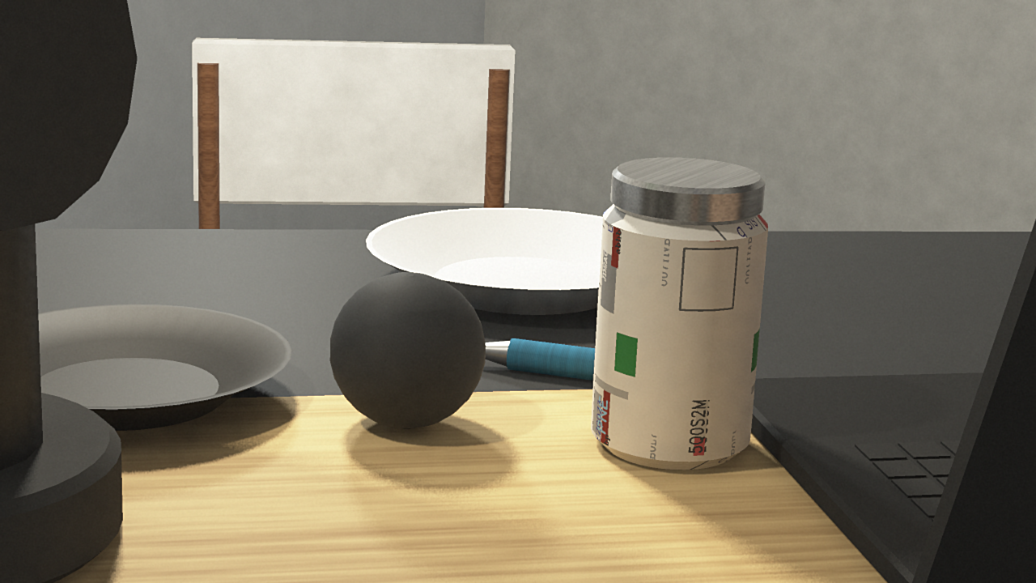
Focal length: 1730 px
In camera coordinates, the plate at (501,256) has a depth of 101.0 centimetres.
In camera coordinates, the ball at (407,350) has a depth of 70.7 centimetres.
In camera coordinates, the surface at (987,248) has a depth of 109.3 centimetres.
In camera coordinates, the jar at (679,312) has a depth of 68.7 centimetres.
In camera coordinates, the surface at (231,72) has a depth of 224.5 centimetres.
In camera coordinates, the surface at (619,8) has a depth of 432.7 centimetres.
The scene depth at the surface at (534,168) is 458.7 centimetres.
Going straight from the ball at (407,350) to the plate at (501,256) covers 30.8 centimetres.
